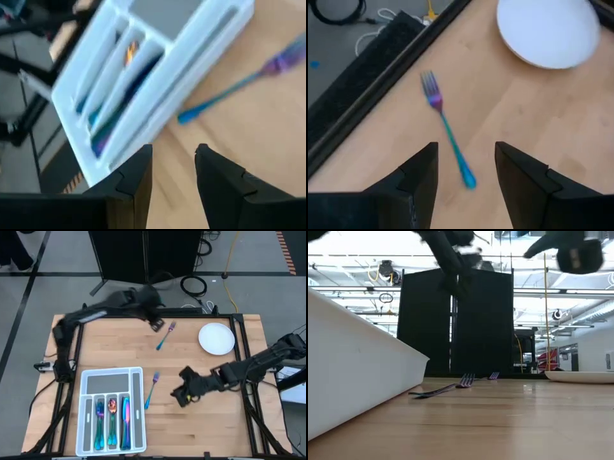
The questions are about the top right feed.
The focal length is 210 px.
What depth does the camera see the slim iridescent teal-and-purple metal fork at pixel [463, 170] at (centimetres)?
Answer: 32.0
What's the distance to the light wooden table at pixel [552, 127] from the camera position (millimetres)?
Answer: 361
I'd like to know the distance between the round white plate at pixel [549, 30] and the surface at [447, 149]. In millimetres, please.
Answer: 301
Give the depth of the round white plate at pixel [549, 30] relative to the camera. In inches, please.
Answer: 16.0
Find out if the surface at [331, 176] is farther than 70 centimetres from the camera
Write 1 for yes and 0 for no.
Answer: 0
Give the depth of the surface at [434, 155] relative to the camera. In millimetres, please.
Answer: 87
